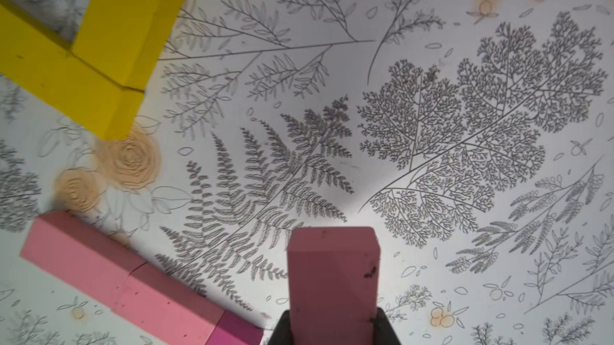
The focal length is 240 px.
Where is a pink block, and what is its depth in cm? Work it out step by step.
Pixel: (333, 256)
Edges: (290, 313), (376, 311)
Size in pixels = √((376 - 290)² + (313 - 311)²) = 86 px
Physical size ≈ 2.7 cm
Depth = focal length · physical size / size in pixels = 240 · 2.7 / 86 = 7.5 cm
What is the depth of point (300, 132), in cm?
14.6
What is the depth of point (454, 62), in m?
0.139
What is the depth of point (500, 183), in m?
0.151
